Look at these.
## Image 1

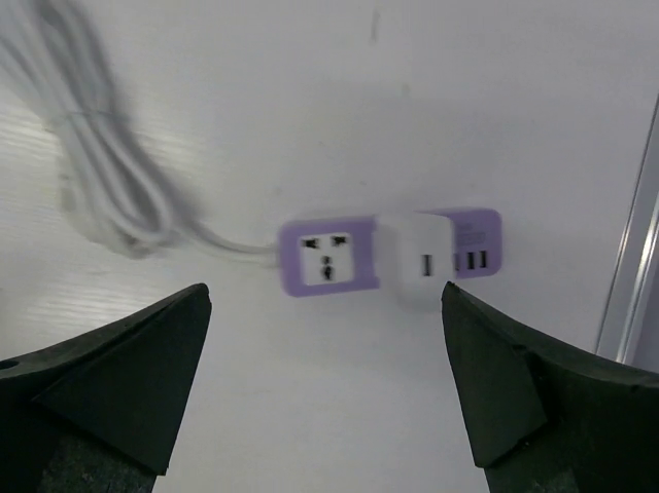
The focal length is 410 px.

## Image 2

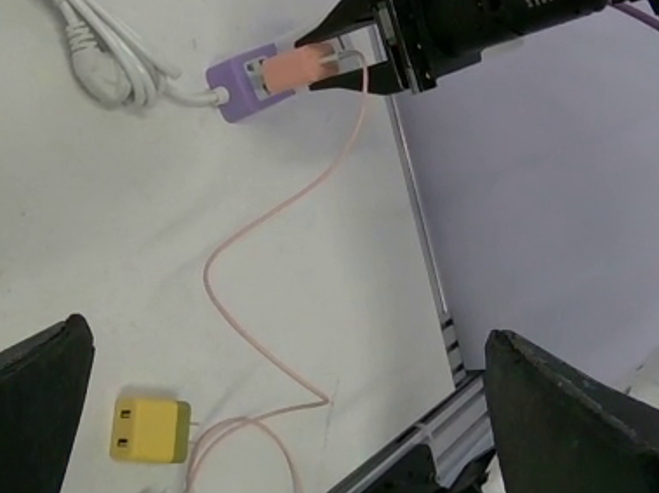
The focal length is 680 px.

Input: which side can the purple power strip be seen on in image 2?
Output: left
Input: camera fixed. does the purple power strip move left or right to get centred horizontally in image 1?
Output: left
